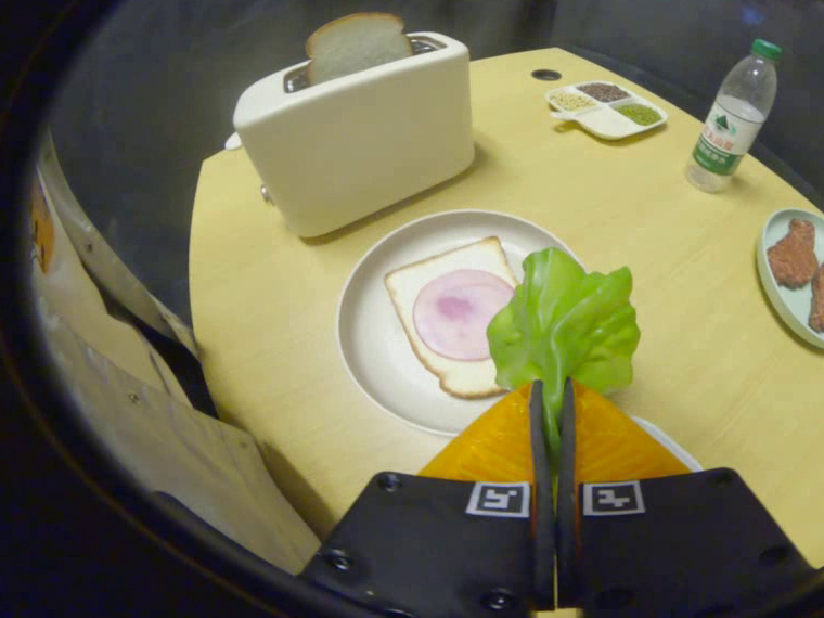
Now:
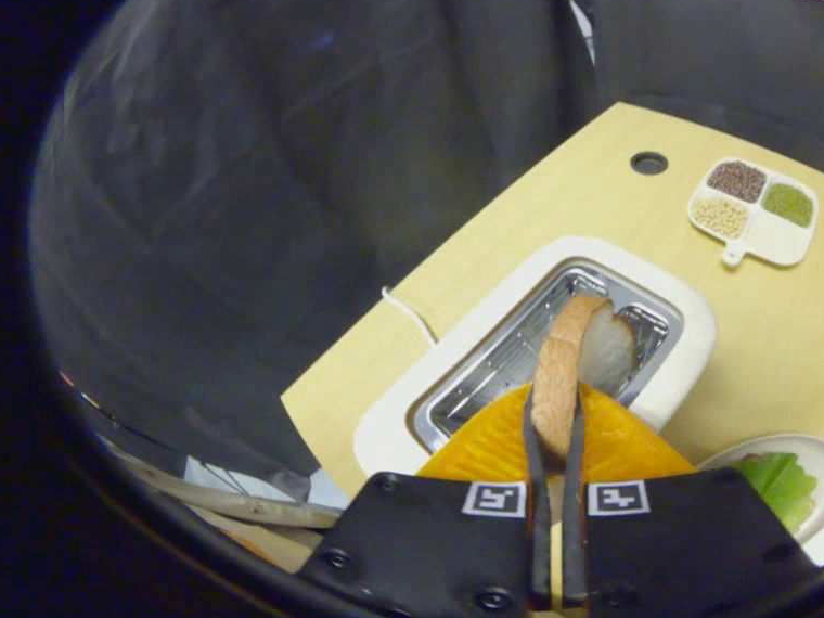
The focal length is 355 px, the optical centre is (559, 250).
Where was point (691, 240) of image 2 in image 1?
[541, 110]
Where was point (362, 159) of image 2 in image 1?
hidden
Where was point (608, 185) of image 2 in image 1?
[506, 79]
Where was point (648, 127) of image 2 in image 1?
[563, 60]
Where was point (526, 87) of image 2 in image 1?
[493, 22]
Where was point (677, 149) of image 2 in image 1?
[573, 72]
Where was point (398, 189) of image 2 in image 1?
hidden
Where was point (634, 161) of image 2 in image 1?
[537, 72]
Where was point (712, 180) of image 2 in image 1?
[582, 87]
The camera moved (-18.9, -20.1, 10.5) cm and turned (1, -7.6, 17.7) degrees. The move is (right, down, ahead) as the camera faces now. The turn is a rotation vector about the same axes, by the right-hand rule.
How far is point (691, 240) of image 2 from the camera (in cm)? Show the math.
Same point in image 1: (541, 110)
Lens distortion: too large to triangulate
Estimated depth ≈ 40.2 cm
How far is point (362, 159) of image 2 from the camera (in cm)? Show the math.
Same point in image 1: hidden, so can't triangulate
Estimated depth ≈ 53.6 cm
